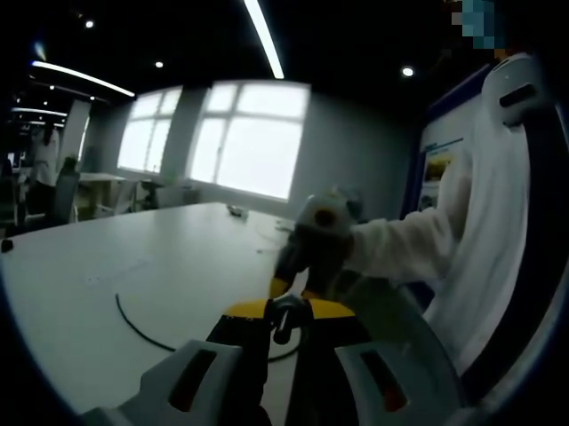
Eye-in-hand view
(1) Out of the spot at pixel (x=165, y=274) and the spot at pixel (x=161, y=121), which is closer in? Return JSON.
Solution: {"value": "spot at pixel (x=165, y=274)"}
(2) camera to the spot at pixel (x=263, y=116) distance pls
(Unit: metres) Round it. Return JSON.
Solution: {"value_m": 2.4}
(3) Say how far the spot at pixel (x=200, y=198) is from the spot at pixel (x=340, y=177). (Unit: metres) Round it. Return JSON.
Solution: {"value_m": 2.1}
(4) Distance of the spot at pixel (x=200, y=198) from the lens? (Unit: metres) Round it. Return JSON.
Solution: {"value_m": 2.7}
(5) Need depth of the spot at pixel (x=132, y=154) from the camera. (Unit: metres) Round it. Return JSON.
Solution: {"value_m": 2.7}
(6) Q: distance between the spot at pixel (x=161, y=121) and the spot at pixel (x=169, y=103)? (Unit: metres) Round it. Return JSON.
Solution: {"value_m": 0.4}
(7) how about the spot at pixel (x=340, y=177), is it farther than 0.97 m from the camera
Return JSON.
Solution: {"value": true}
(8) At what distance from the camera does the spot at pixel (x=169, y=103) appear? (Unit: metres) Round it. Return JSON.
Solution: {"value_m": 2.5}
